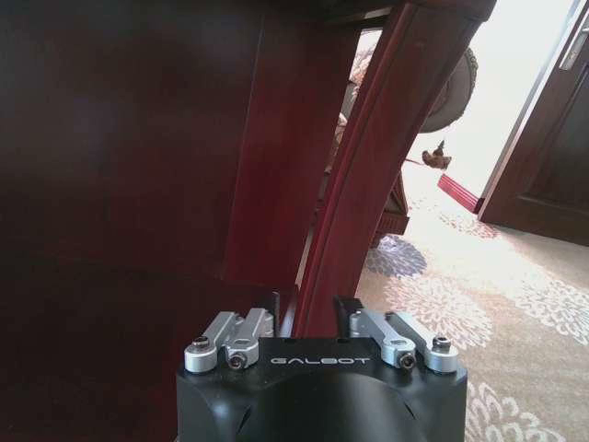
Under 20 cm from the camera, the red-brown table leg near 368,184?
[A] No
[B] Yes
[A] No
How distant is point 322,220 from the red-brown table leg near 368,184?
[A] 2.2 cm
[B] 3.9 cm
[C] 13.0 cm
[D] 7.2 cm
[D] 7.2 cm
Find the distance between point 305,171 and the camera.
[A] 55.2 cm
[B] 78.3 cm
[B] 78.3 cm
Along the viewing direction, how far away is point 322,220?
[A] 174.4 cm
[B] 43.7 cm
[C] 87.3 cm
[B] 43.7 cm
Out of point 550,239 and point 71,195, which is closer in?
[A] point 550,239
[B] point 71,195
[B] point 71,195
distance from camera to point 237,255?
[A] 237.9 cm
[B] 84.3 cm
[C] 399.7 cm
[D] 141.6 cm
[B] 84.3 cm
Camera-to-point 175,184 range?
[A] 74.7 cm
[B] 130.0 cm
[C] 393.4 cm
[D] 226.1 cm
[A] 74.7 cm
What depth would a depth sensor at the camera report for point 540,193?
[A] 176.6 cm
[B] 358.1 cm
[C] 251.5 cm
[A] 176.6 cm
